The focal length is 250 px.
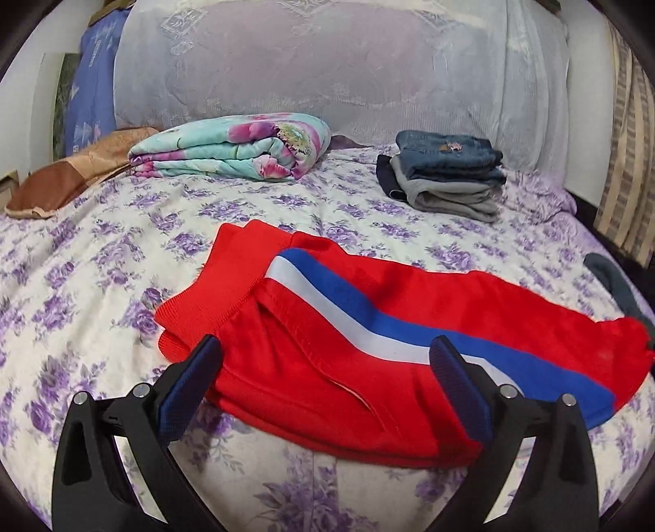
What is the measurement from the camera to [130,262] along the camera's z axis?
0.184 metres

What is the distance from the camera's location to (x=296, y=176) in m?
0.443

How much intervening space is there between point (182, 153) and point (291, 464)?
0.553m

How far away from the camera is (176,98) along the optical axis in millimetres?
639

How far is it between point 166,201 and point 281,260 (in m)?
0.253

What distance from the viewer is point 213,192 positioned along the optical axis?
359 mm

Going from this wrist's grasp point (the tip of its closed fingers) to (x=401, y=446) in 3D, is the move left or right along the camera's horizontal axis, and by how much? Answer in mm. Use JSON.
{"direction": "right", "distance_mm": 35}

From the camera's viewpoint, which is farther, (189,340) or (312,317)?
(312,317)

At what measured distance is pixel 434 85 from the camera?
0.609 metres

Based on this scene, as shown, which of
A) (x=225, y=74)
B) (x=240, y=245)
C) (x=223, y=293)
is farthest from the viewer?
(x=225, y=74)

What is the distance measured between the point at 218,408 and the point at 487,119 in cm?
98.5

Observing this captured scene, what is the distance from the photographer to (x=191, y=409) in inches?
2.90

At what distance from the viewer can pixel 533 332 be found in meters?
0.160

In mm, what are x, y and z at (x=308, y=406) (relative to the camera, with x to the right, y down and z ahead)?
(-8, 62, 102)

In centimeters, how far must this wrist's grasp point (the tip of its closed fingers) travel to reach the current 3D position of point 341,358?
1.8

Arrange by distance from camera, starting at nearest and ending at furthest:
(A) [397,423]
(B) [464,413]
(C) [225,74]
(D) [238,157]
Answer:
(B) [464,413] < (A) [397,423] < (D) [238,157] < (C) [225,74]

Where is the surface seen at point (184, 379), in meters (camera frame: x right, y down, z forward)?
(-0.050, 0.040, 0.074)

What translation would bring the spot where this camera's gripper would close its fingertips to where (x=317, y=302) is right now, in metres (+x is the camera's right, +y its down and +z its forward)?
(-0.005, -0.015, 0.018)

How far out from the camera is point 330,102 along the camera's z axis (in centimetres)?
70.2

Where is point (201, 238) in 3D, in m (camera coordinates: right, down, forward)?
(-0.130, -0.032, 0.240)

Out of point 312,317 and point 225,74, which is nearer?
point 312,317

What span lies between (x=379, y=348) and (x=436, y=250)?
0.208m

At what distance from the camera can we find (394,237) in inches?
12.60

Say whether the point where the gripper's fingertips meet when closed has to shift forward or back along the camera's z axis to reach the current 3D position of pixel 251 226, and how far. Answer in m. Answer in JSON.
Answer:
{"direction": "forward", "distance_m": 0.045}

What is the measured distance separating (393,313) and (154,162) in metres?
0.569

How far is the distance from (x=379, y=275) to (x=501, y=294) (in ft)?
0.422
